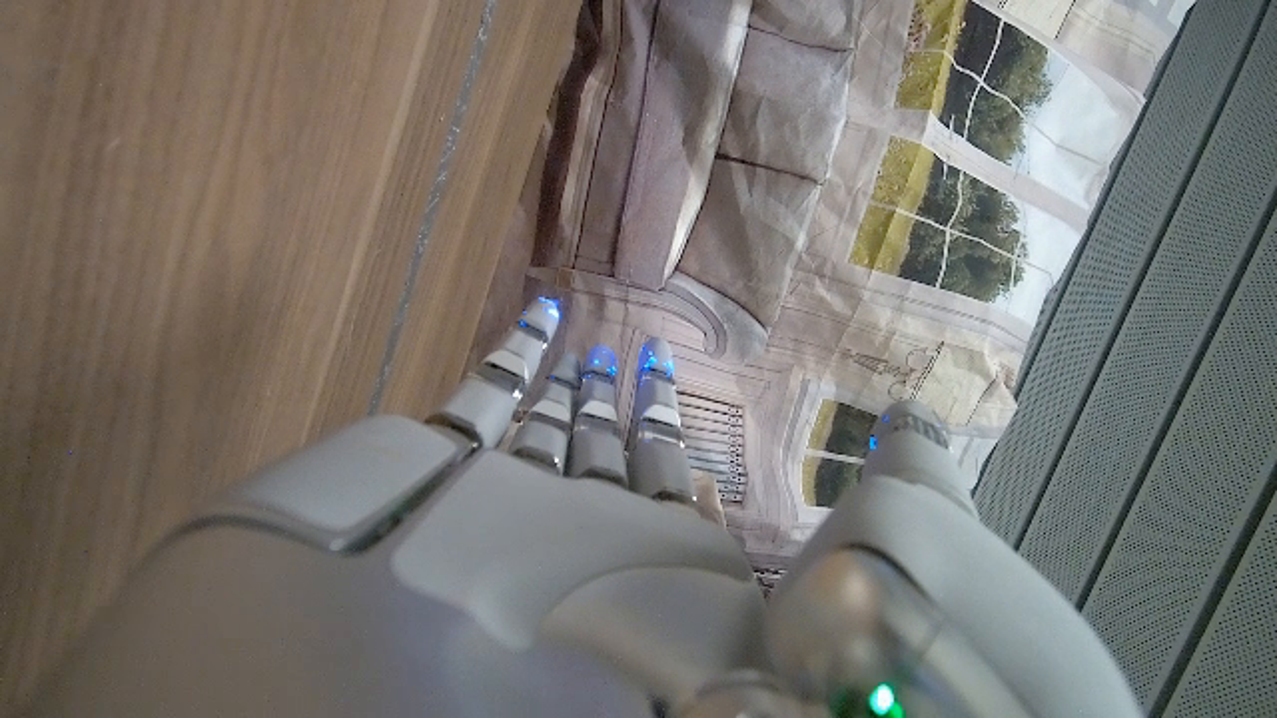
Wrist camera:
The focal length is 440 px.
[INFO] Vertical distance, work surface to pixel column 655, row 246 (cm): 19.2
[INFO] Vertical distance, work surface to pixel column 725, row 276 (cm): 30.2
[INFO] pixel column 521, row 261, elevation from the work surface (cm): 3.2
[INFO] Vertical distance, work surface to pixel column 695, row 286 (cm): 26.6
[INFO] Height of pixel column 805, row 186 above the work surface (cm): 34.8
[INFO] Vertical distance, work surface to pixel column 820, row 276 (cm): 41.5
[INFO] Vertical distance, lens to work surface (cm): 15.2
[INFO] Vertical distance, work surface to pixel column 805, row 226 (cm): 36.9
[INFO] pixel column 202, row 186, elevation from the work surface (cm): 0.0
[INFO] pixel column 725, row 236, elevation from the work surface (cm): 28.1
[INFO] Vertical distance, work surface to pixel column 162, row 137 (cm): 0.0
